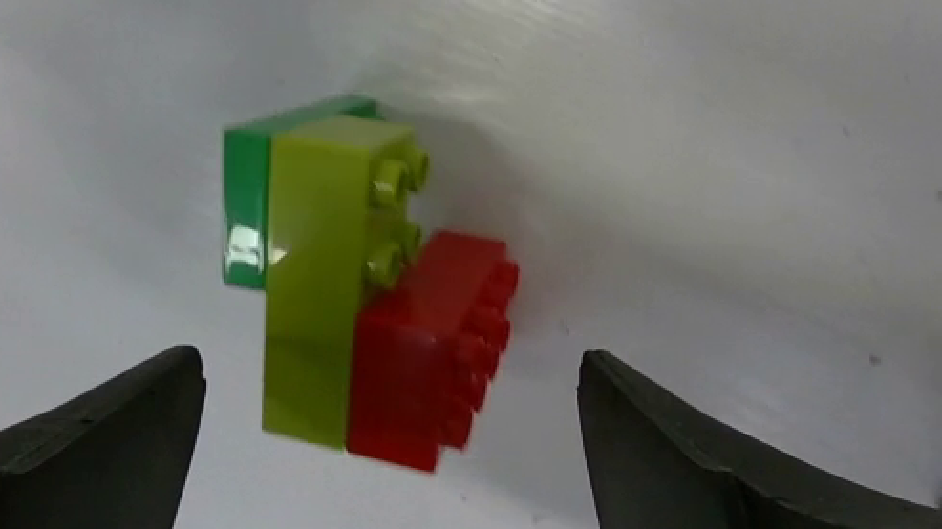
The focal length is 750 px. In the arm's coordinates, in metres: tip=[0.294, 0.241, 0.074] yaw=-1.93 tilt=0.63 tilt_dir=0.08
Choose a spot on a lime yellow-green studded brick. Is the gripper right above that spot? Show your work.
Lime yellow-green studded brick: pixel (342, 235)
Where the gripper would land: (386, 365)
Gap right in the image ≈ -0.007 m
Gap up in the image ≈ 0.027 m
Image right, in the arm's axes = (cos(yaw), sin(yaw)) = (cos(-1.93), sin(-1.93)) = (-0.352, -0.936)
Image up, in the arm's axes = (-sin(yaw), cos(yaw)) = (0.936, -0.352)
Move = gap right × image right + gap up × image up = -0.007 × (-0.352, -0.936) + 0.027 × (0.936, -0.352) = (0.028, -0.003) m
Goal = tip + move = (0.294, 0.241) + (0.028, -0.003) = (0.322, 0.238) m
Distance to move = √(0.028² + (-0.003)²) = 0.028 m
Lined up (within 0.02 m)? 0.028 ≥ 0.02, so no
